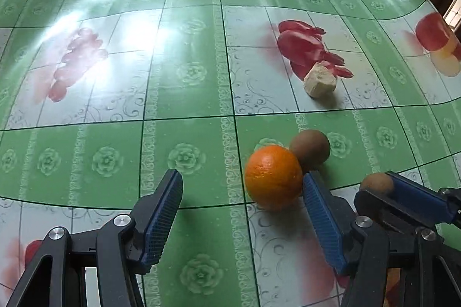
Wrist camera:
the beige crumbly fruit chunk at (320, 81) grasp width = 2 cm
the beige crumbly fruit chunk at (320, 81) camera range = 16 cm
